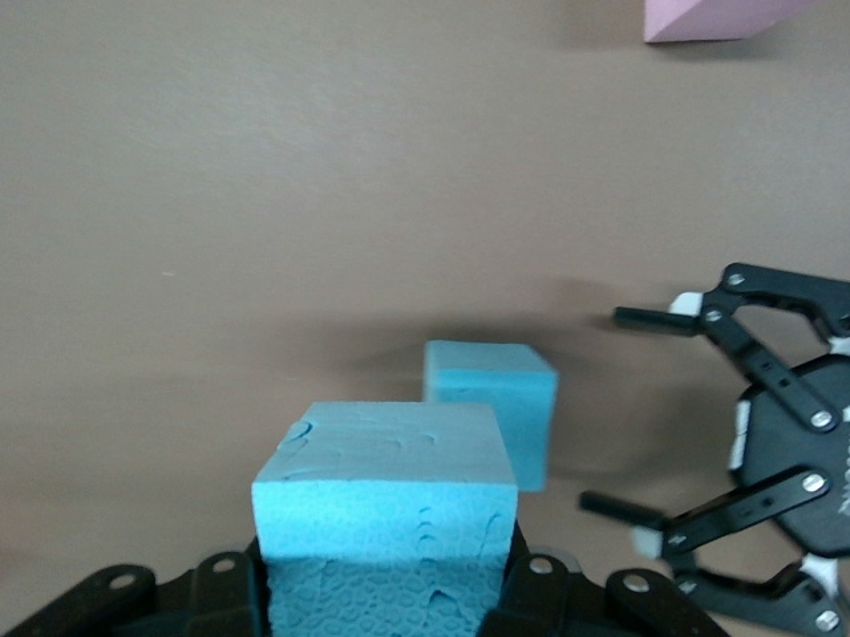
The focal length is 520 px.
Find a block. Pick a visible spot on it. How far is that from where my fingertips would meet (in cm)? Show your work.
Where the fingertips would meet: at (396, 518), depth ≈ 16.4 cm
Block: at (385, 500), depth ≈ 11.1 cm
Forward = object depth − fingertip depth = 11.1 − 16.4 = -5.3 cm
Right of the fingertips ≈ 0.1 cm
Down from the fingertips ≈ -2.4 cm
Distance = √(forward² + right² + down²) = √((-5.3)² + 0.1² + (-2.4)²) = 5.8 cm
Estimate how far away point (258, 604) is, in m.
0.098
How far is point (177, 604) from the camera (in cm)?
10.6
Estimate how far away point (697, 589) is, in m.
0.210
